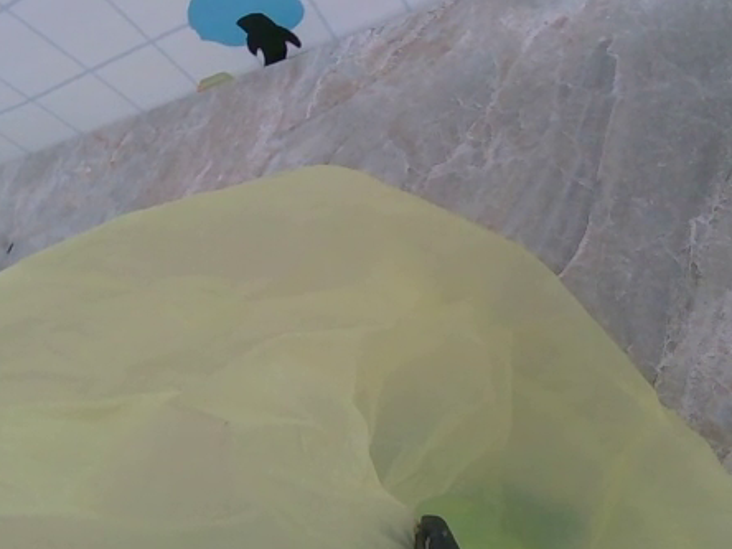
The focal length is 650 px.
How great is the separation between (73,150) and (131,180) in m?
0.102

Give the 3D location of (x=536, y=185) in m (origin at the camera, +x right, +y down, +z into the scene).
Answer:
(0.086, -0.044, 0.322)

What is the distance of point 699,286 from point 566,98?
12.5 cm

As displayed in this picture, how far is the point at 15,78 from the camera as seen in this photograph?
0.554 metres

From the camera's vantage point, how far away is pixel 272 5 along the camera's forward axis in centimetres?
46.3

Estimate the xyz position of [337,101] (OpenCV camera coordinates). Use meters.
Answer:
(-0.018, -0.111, 0.424)

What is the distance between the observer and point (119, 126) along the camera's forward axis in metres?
0.552

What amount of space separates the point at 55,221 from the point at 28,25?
0.487 ft

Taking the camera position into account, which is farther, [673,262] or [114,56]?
[114,56]

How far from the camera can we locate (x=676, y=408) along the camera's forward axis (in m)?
0.246

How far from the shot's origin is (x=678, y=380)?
25.1cm

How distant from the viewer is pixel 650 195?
0.948 ft

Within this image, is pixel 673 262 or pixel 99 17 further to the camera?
pixel 99 17

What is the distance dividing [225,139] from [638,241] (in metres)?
0.301

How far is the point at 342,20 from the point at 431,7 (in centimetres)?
7.7

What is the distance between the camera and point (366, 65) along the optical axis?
42.4 cm

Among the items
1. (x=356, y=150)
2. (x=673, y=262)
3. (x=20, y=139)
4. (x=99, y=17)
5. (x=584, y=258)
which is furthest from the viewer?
(x=20, y=139)

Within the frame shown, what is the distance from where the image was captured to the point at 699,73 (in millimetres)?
301

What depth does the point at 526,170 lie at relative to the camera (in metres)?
0.329

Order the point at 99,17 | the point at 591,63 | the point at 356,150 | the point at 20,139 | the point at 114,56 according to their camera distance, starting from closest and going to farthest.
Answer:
the point at 591,63 → the point at 356,150 → the point at 99,17 → the point at 114,56 → the point at 20,139

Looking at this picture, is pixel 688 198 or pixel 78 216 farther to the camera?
pixel 78 216

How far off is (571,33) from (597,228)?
0.395 ft

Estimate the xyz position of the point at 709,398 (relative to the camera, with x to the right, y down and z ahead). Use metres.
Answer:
(0.135, 0.048, 0.242)
